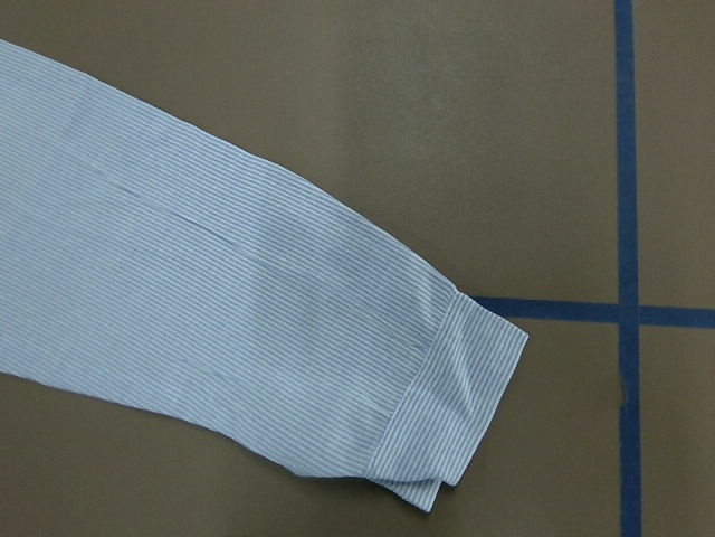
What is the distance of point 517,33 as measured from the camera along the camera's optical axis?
29.5cm

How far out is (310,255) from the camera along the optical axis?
28.5 centimetres

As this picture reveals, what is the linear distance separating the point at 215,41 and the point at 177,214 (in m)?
0.110

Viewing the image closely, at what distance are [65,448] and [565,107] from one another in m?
0.330

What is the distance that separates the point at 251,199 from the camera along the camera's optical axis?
29.3cm

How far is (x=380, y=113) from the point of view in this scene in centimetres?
29.4

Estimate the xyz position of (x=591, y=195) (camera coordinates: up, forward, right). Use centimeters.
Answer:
(3.8, 27.6, 12.4)

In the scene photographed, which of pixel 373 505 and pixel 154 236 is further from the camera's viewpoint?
pixel 154 236

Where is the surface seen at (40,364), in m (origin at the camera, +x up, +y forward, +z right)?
(-0.054, 0.288, -0.178)

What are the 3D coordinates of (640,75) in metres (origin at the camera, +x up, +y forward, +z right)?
(0.105, 0.284, 0.155)

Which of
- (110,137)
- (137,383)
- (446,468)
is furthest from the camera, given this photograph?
(110,137)

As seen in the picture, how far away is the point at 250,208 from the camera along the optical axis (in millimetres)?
292

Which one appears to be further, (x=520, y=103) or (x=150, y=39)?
(x=150, y=39)

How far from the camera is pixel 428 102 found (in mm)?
293

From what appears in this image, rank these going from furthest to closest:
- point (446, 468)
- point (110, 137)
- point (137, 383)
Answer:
point (110, 137) → point (137, 383) → point (446, 468)

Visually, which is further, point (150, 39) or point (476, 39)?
point (150, 39)

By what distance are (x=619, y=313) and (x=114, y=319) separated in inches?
10.68

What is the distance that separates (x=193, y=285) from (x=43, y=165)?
0.123m

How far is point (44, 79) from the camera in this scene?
0.320m

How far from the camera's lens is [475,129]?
0.943ft

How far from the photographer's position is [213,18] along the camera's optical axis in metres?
0.317

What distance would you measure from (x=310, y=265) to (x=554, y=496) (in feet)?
0.557

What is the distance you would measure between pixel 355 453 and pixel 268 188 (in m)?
0.150
